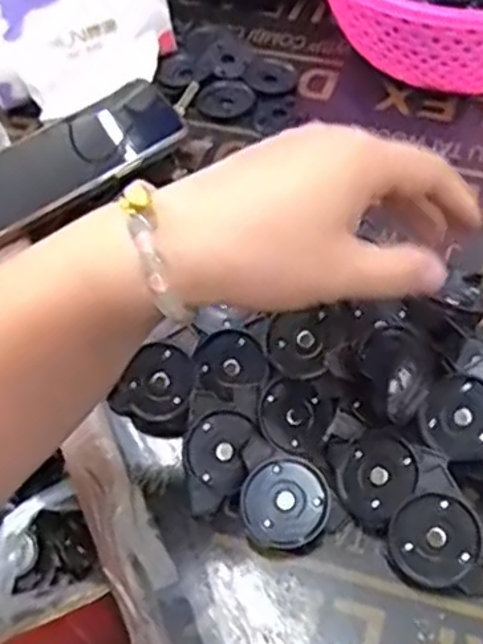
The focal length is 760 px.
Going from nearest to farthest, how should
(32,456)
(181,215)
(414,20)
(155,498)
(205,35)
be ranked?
(181,215) < (32,456) < (155,498) < (414,20) < (205,35)

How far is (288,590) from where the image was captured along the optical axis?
1.196 ft

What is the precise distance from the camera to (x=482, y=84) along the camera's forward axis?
0.537 m

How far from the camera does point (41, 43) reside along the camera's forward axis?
562mm

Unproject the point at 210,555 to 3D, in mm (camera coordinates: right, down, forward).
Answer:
(-15, 116, 379)

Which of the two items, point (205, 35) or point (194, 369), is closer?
point (194, 369)

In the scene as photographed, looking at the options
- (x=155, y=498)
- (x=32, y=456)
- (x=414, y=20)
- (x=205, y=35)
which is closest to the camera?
(x=32, y=456)

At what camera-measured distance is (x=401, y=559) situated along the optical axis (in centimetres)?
36.0

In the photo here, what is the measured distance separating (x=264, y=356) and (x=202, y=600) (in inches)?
5.04

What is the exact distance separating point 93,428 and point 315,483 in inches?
4.91

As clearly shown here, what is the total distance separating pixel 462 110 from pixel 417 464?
1.011 ft

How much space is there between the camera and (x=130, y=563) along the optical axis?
15.06 inches

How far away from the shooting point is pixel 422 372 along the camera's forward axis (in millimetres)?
388

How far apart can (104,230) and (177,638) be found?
0.653 feet

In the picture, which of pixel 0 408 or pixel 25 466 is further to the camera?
pixel 25 466

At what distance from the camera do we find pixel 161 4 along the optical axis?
0.580 m

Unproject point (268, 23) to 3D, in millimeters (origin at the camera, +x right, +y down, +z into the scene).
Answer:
(23, -251, 638)

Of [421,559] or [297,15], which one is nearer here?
[421,559]

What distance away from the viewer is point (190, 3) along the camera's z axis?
67.5 centimetres

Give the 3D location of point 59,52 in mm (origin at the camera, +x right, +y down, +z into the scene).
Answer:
(-134, -199, 568)

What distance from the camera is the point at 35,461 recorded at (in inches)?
13.81

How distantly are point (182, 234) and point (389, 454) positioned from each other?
0.550 feet

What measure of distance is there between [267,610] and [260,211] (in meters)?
0.191
